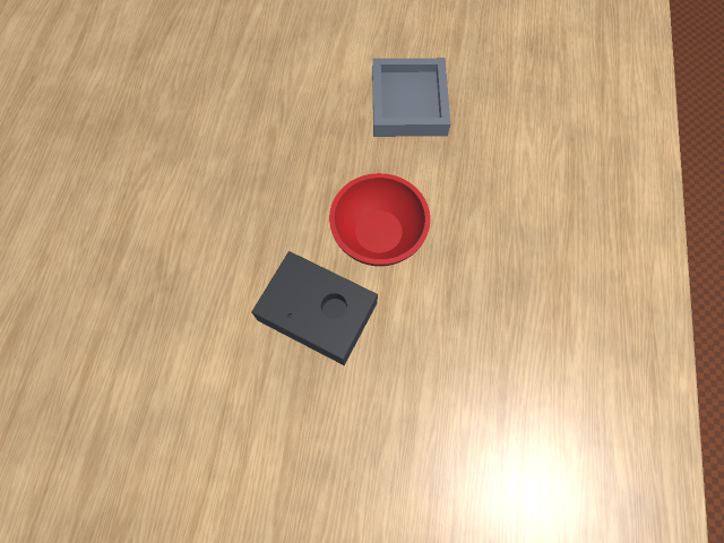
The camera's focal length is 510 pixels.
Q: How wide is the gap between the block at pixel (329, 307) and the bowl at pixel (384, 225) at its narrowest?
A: ~19 mm
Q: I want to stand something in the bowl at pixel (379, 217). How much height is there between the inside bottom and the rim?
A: ~29 mm
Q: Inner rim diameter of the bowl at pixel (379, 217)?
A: ~81 mm
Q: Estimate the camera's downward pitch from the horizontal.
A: ~70°
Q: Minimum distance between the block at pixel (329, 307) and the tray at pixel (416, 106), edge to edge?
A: ~160 mm
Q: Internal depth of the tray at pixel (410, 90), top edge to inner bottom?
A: ~11 mm
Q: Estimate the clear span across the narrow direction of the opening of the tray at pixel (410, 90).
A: ~60 mm
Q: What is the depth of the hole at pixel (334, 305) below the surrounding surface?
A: ~16 mm
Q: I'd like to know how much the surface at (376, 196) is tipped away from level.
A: ~50°
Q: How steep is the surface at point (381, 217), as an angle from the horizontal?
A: ~0°
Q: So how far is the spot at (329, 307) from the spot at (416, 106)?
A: ~235 mm
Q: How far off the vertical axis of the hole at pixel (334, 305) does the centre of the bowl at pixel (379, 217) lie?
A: ~90 mm
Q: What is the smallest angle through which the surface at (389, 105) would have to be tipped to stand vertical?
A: ~90°
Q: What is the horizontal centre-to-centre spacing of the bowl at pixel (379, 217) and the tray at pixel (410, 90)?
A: ~157 mm
